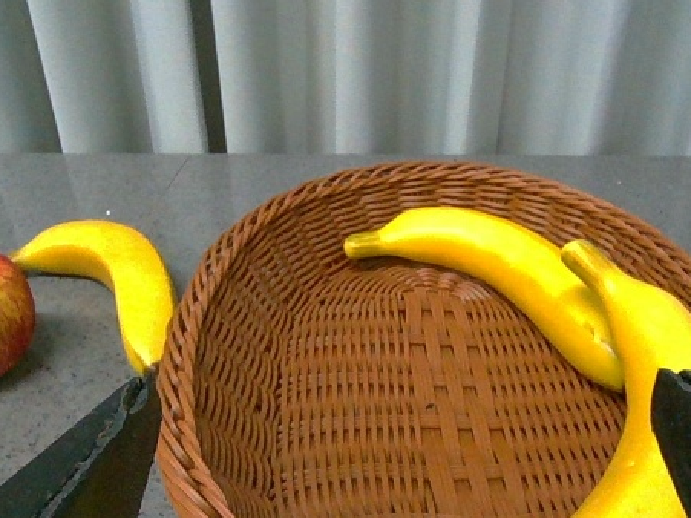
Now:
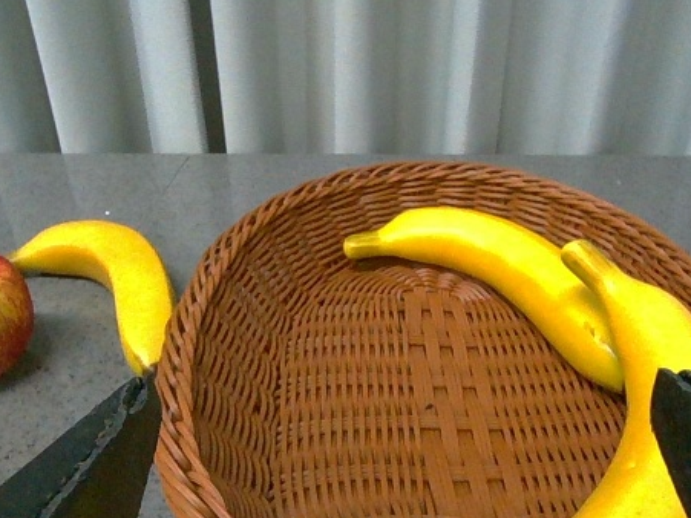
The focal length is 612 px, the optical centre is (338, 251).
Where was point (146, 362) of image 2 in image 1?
[147, 361]
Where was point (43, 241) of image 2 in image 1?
[45, 240]
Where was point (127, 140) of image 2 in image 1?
[128, 140]
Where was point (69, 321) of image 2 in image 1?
[71, 320]
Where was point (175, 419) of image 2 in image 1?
[177, 417]
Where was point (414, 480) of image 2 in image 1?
[415, 478]
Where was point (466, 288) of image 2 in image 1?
[466, 288]
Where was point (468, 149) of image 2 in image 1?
[469, 149]
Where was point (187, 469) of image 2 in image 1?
[189, 467]
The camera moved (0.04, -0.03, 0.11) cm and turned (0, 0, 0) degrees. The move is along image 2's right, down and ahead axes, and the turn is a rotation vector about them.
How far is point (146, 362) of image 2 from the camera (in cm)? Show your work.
Same point in image 1: (147, 361)
Lens distortion: small
Without the rotation = (147, 361) rotated by (0, 0, 0) degrees = (147, 361)
Shift in x = 147 − 146 = 1 px, too small to triangulate
Estimated depth ≈ 30.8 cm
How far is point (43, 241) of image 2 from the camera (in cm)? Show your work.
Same point in image 1: (45, 240)
Lens distortion: small
Without the rotation = (45, 240) rotated by (0, 0, 0) degrees = (45, 240)
Shift in x = 45 − 43 = 2 px, too small to triangulate
Estimated depth ≈ 41.6 cm
